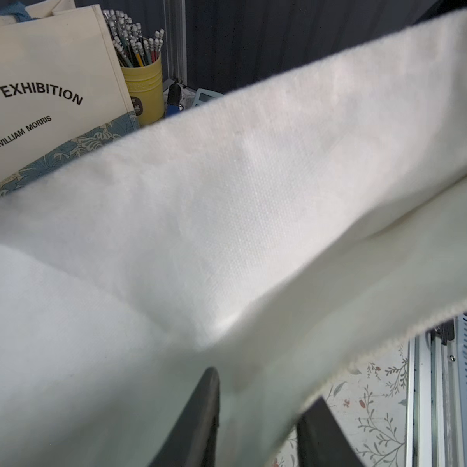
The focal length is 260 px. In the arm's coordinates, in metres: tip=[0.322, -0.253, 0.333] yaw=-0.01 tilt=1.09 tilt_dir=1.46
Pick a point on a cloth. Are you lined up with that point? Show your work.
Cloth: at (204, 210)
Going straight down, the gripper lands at: (211, 415)
Offset right in the picture: about -0.024 m
Offset up in the picture: about 0.052 m
Picture right, in the arm's axes = (cos(yaw), sin(yaw)) = (cos(-0.01), sin(-0.01)) = (1.000, -0.010)
Picture up, in the arm's axes = (-sin(yaw), cos(yaw)) = (0.010, 1.000)
Move = offset right * picture right + offset up * picture up = -0.024 * (1.000, -0.010) + 0.052 * (0.010, 1.000) = (-0.023, 0.052) m
Goal = tip + move = (0.322, -0.253) + (-0.023, 0.052) = (0.299, -0.201) m
Distance to move = sqrt((-0.023)^2 + 0.052^2) = 0.057 m
Lined up (within 0.02 m)? 0.057 >= 0.02, so no
